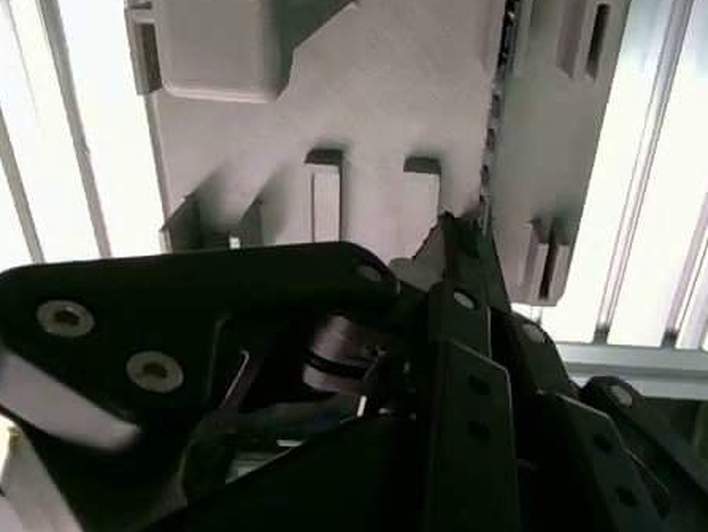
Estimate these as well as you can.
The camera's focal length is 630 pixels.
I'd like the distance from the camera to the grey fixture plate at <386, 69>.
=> 28.4 centimeters
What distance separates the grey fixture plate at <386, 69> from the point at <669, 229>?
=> 16.3 centimeters
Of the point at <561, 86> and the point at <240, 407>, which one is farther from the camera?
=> The point at <561, 86>
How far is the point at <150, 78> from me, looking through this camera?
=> 26.6 centimeters
